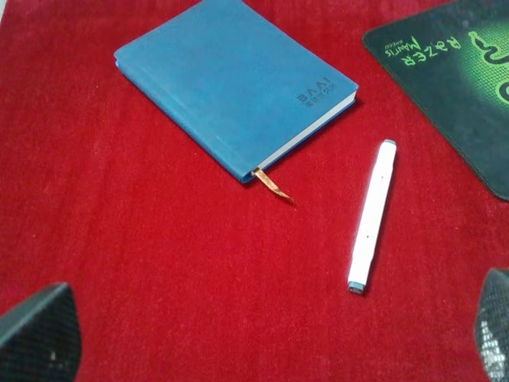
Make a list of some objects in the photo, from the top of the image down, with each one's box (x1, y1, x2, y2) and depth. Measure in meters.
black green mouse pad: [363, 0, 509, 201], 0.511 m
blue notebook: [115, 0, 358, 183], 0.472 m
white marker pen: [348, 139, 396, 294], 0.394 m

